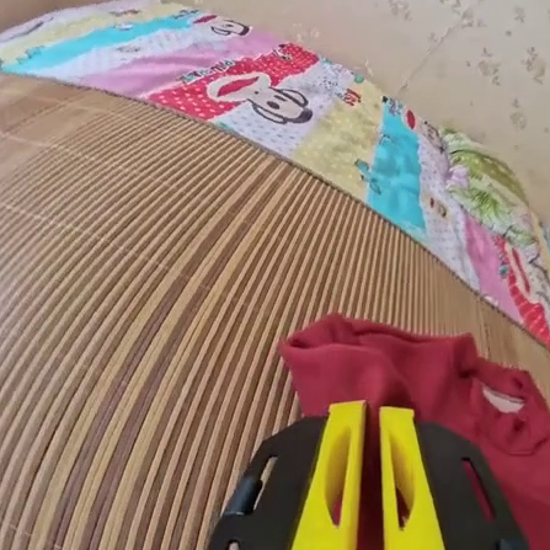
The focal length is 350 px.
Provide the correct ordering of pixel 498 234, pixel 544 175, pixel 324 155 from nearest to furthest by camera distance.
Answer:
pixel 324 155 → pixel 498 234 → pixel 544 175

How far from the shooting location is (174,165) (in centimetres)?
42.4

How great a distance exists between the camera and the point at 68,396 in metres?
0.207

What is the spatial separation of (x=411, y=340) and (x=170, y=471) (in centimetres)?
26.1

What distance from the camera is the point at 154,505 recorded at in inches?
6.91

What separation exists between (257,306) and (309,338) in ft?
0.220

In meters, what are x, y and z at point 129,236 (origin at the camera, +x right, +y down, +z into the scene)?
(-0.132, -0.041, 0.323)

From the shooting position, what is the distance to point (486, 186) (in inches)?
36.88

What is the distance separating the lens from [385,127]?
3.108 ft

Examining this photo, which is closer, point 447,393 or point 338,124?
point 447,393

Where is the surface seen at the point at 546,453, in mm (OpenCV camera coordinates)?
(354, 211, 314)

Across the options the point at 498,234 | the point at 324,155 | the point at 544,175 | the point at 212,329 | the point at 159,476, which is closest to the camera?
the point at 159,476

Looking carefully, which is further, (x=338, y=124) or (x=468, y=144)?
(x=468, y=144)

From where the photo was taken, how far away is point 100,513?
0.162m

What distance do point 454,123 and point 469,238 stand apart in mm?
748

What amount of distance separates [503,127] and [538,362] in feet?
3.503

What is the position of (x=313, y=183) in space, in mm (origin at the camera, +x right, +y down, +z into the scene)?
(50, -134, 522)

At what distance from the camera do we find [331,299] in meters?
0.366

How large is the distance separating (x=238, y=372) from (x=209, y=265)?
0.366ft

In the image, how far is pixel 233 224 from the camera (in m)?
0.386

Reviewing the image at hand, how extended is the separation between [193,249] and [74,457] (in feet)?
0.675

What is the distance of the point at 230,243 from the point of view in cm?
36.4
